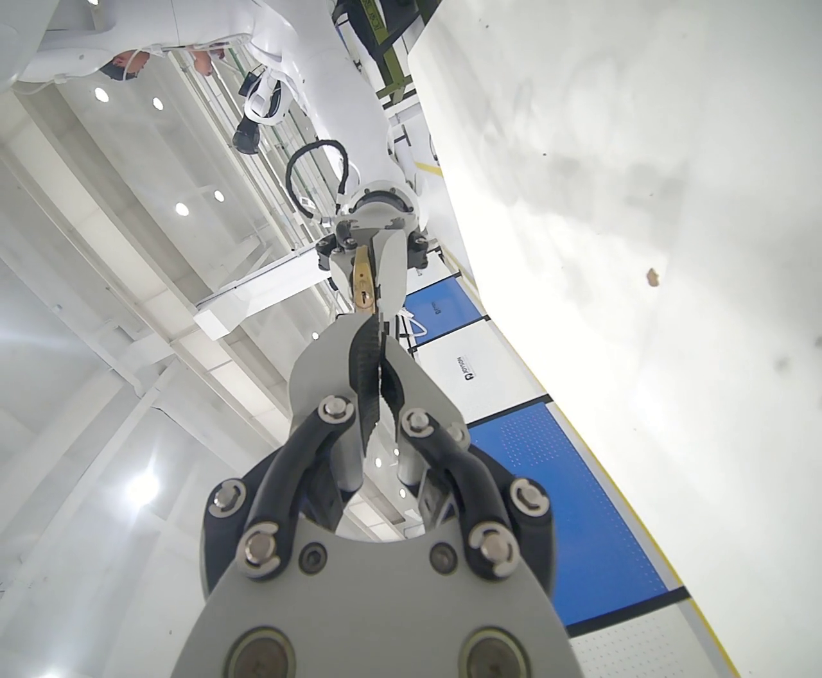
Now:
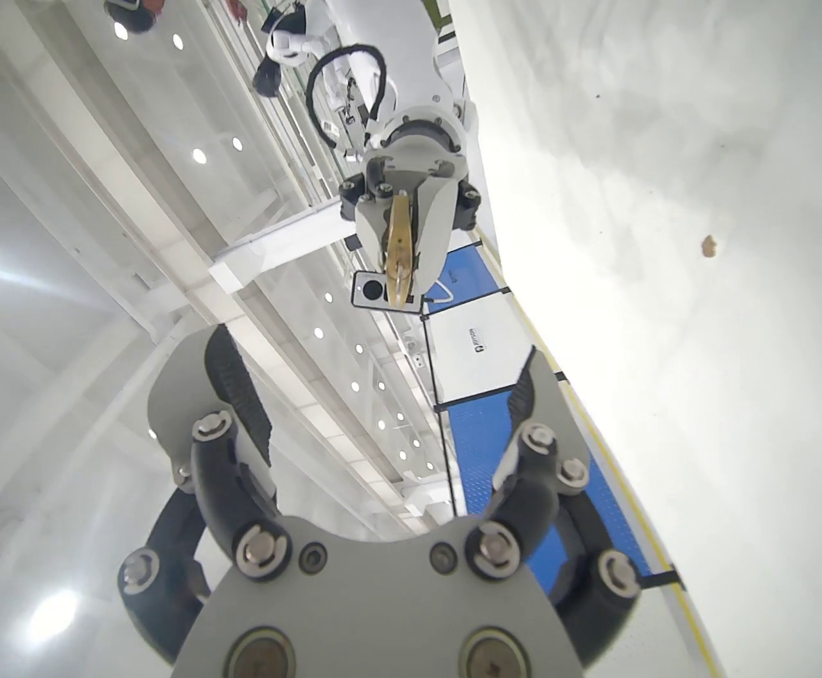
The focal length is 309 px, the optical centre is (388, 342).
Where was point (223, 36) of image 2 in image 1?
[201, 97]
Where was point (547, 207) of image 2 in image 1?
[511, 245]
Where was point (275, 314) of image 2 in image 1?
[262, 358]
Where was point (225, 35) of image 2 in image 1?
[204, 97]
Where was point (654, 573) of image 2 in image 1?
[669, 589]
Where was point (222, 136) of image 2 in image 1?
[204, 189]
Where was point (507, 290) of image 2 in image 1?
[488, 318]
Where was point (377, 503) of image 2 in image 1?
hidden
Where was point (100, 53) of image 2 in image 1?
[81, 116]
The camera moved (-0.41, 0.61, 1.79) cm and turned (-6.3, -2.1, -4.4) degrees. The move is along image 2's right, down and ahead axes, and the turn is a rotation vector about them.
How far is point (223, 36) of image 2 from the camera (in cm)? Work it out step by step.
Same point in image 1: (201, 97)
Lens distortion: too large to triangulate
Depth: about 404.9 cm
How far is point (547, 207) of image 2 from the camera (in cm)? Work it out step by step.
Same point in image 1: (511, 245)
Lens distortion: small
With the camera's turn undone = (511, 245) rotated by (6.3, 2.1, 4.4) degrees = (539, 215)
Parallax in x = 539 - 547 = -8 px, too small to triangulate
Depth: about 39.3 cm
